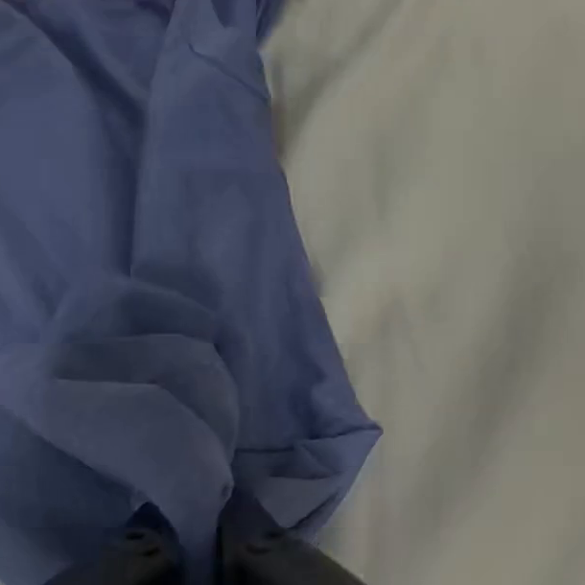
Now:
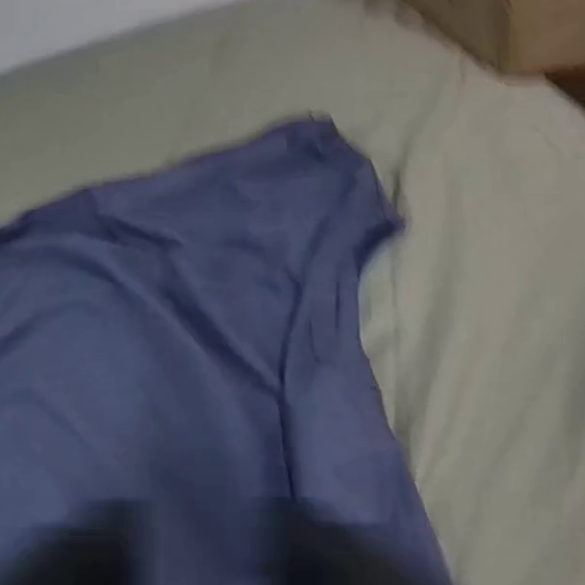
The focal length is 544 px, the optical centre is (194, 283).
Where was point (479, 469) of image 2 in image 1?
out of view
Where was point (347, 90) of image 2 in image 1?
out of view
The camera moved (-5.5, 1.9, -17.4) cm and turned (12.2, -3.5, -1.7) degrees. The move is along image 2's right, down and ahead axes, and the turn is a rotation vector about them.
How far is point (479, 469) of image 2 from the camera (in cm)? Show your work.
In image 1: out of view, so can't triangulate
Depth by eye ≈ 25.9 cm
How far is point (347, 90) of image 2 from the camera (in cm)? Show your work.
In image 1: out of view, so can't triangulate
Depth by eye ≈ 59.3 cm
